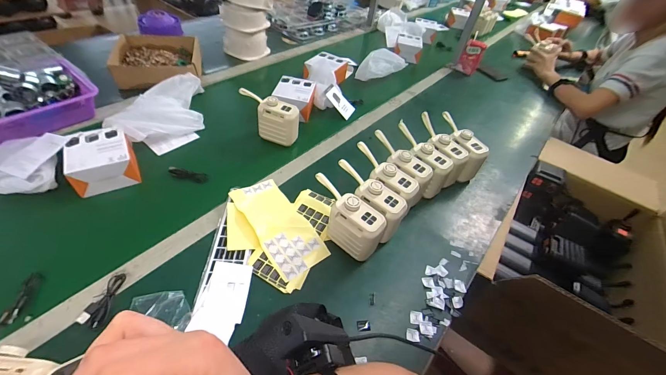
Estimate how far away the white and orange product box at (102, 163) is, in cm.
56.2
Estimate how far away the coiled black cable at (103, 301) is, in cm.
41.4
